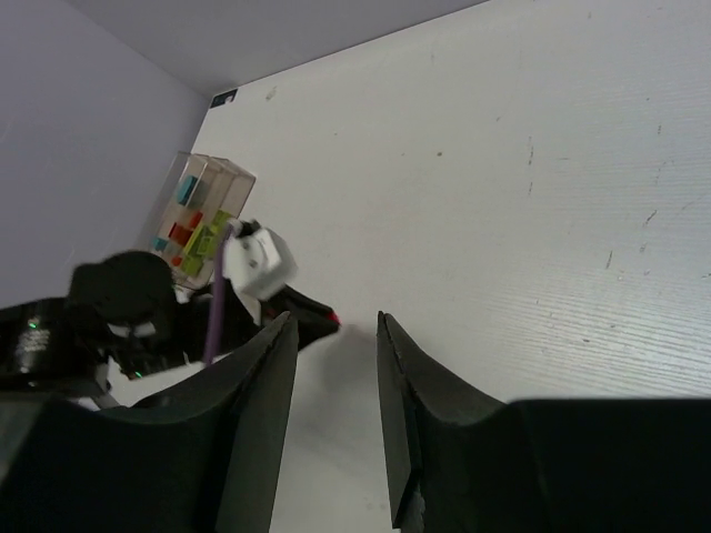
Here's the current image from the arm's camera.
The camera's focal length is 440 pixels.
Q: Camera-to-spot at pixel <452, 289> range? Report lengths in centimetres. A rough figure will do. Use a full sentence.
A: The spot at pixel <452, 289> has a depth from the camera of 43 centimetres.
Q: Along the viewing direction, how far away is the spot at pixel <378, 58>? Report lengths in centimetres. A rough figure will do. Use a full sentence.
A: The camera depth at the spot at pixel <378, 58> is 65 centimetres.
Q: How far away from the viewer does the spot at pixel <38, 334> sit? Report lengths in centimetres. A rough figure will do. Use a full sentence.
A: The distance from the camera to the spot at pixel <38, 334> is 33 centimetres.
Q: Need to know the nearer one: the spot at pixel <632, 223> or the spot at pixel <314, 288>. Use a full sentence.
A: The nearer to the camera, of the spot at pixel <632, 223> and the spot at pixel <314, 288>, is the spot at pixel <632, 223>.
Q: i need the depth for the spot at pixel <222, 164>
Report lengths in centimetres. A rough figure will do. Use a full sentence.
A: Along the camera's viewing axis, the spot at pixel <222, 164> is 79 centimetres out.
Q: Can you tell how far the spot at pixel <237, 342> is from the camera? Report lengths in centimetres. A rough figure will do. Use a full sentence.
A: The distance from the camera to the spot at pixel <237, 342> is 37 centimetres.
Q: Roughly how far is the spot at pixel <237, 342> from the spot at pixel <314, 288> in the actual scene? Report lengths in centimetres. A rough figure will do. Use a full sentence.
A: As the crow flies, the spot at pixel <237, 342> to the spot at pixel <314, 288> is 21 centimetres.
